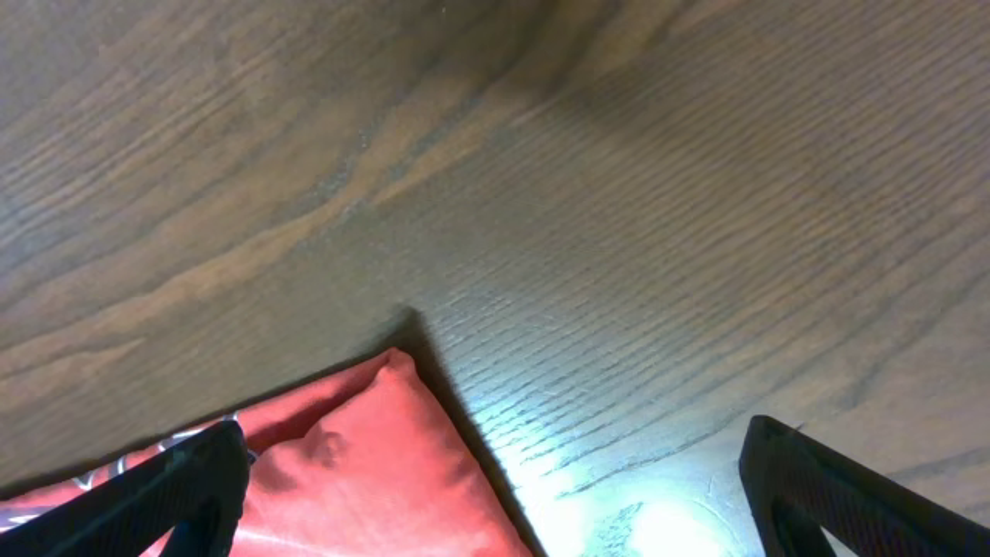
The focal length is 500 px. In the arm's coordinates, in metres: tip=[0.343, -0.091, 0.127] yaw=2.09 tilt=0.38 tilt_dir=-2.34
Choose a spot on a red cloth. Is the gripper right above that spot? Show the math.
Red cloth: pixel (368, 486)
Spot straight below the gripper: (525, 332)
Offset right in the image ~ -0.073 m
Offset up in the image ~ -0.075 m
Image right, in the arm's axes = (cos(yaw), sin(yaw)) = (cos(2.09), sin(2.09)) = (-0.496, 0.868)
Image up, in the arm's axes = (-sin(yaw), cos(yaw)) = (-0.868, -0.496)
Move = offset right * image right + offset up * image up = -0.073 * (-0.496, 0.868) + (-0.075) * (-0.868, -0.496) = (0.101, -0.026) m
New position = tip + move = (0.343, -0.091) + (0.101, -0.026) = (0.444, -0.117) m
Length of the move = sqrt(0.101**2 + (-0.026)**2) = 0.104 m
Lined up (within 0.02 m)? 0.104 >= 0.02, so no
